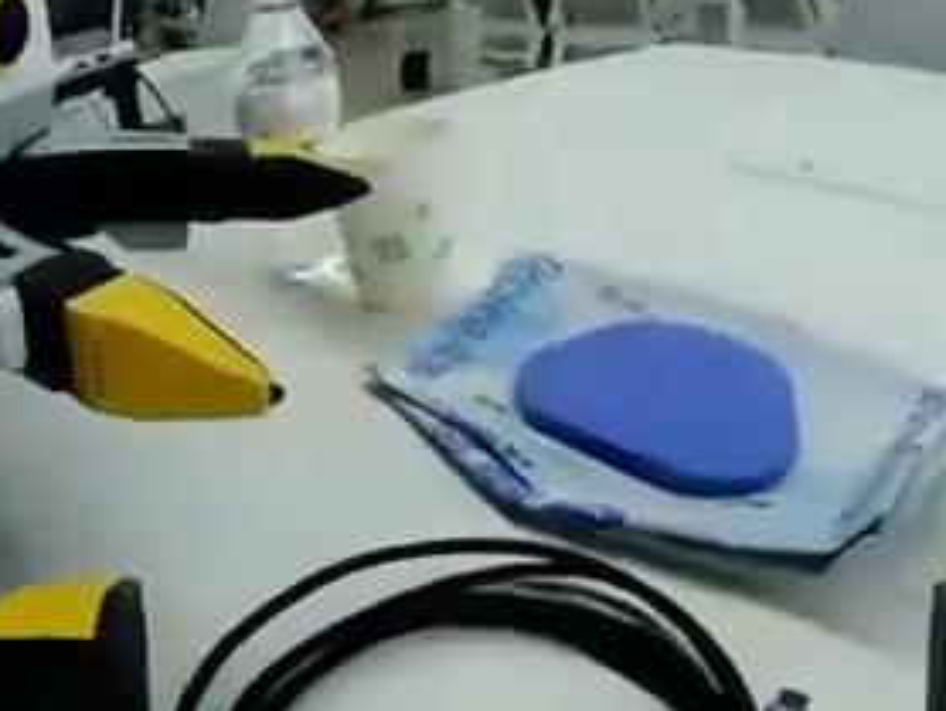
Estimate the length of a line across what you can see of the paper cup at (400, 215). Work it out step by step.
Real span ~ 4.9 cm
Opposite edges: (337, 217), (439, 214)
Span in the image = sqrt((439 - 337)**2 + (217 - 214)**2) = 102 px
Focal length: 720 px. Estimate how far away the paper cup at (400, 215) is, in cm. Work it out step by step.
Distance = focal length * real span / span in the image = 720 * 4.9 / 102 = 34.6 cm
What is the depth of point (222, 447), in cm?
26.3
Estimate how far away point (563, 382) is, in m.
0.265
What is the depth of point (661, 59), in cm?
105.5
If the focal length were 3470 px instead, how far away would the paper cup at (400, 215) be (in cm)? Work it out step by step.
Distance = focal length * real span / span in the image = 3470 * 4.9 / 102 = 166.7 cm
